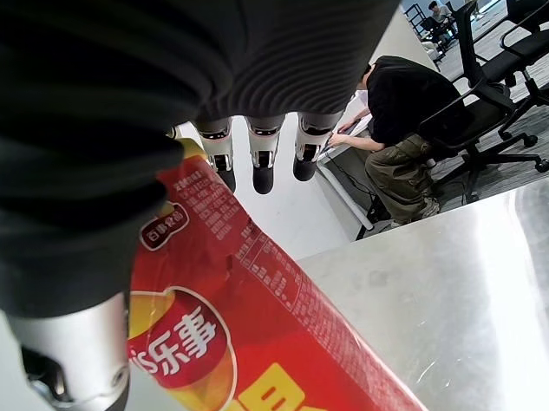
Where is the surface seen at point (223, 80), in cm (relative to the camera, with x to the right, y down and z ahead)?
(-1.2, -2.9, 6.4)

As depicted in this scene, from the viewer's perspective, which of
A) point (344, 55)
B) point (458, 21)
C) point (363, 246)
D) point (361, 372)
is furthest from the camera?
point (458, 21)

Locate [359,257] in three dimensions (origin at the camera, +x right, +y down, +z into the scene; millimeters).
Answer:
(127, 78, 416)

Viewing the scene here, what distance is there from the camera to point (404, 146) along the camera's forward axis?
139.9 cm

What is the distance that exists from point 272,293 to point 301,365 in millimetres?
23

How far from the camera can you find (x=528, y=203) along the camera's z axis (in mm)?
301

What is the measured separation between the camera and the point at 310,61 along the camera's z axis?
0.066 meters

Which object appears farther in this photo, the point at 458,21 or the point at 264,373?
the point at 458,21

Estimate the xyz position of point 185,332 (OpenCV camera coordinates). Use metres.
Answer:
(-0.027, 0.038, 0.079)

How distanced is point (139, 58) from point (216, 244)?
0.056 metres

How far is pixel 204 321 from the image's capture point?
80mm

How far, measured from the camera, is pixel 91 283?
5.1 centimetres

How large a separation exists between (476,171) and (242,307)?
5.808 feet

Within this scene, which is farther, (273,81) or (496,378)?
(496,378)

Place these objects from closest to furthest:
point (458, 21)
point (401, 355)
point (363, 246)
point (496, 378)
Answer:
point (496, 378), point (401, 355), point (363, 246), point (458, 21)

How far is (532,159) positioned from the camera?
1.324 meters

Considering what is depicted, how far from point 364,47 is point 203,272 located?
73mm

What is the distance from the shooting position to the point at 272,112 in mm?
88

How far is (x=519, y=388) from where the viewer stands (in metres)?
0.175

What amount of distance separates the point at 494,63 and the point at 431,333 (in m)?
1.513

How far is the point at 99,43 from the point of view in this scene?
1.62 inches

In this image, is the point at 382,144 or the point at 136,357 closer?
the point at 136,357

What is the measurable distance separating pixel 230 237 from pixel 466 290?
0.877ft
